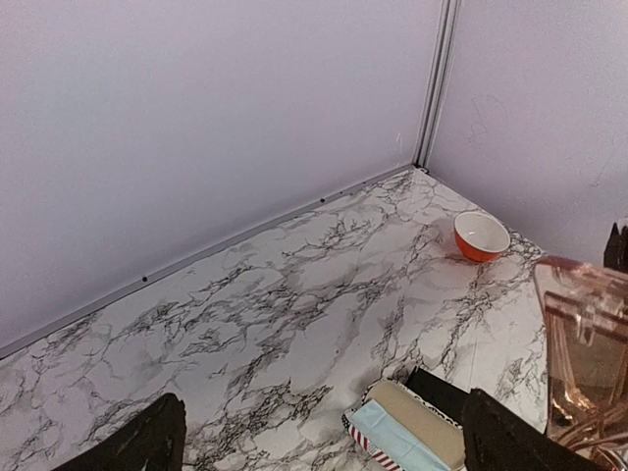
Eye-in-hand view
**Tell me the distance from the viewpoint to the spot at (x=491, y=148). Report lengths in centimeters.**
About 72.1 centimeters.

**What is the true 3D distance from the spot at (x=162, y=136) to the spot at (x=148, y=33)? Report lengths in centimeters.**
About 15.6 centimeters.

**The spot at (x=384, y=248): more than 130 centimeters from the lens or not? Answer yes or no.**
No.

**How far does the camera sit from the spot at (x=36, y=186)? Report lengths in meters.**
About 0.343 meters.

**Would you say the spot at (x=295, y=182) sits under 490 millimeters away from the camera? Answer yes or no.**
No.

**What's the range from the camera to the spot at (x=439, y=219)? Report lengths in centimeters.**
About 68.8 centimeters.

